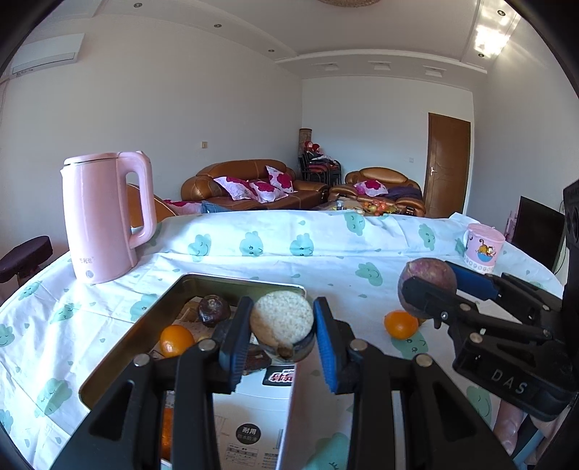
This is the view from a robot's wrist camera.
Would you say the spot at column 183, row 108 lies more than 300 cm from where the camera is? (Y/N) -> N.
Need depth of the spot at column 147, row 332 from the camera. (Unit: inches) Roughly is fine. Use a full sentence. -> Looking through the camera, the spot at column 147, row 332 is about 7 in away.
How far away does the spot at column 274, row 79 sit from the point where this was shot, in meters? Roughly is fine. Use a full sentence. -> The spot at column 274, row 79 is at a depth of 3.14 m.
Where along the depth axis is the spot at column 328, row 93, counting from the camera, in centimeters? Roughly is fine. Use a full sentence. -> In camera coordinates, the spot at column 328, row 93 has a depth of 368 cm.
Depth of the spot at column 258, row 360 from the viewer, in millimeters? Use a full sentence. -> The spot at column 258, row 360 appears at a camera distance of 167 mm.
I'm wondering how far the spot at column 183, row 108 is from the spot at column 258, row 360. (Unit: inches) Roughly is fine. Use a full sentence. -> A straight line from the spot at column 258, row 360 to the spot at column 183, row 108 would be 109 in long.
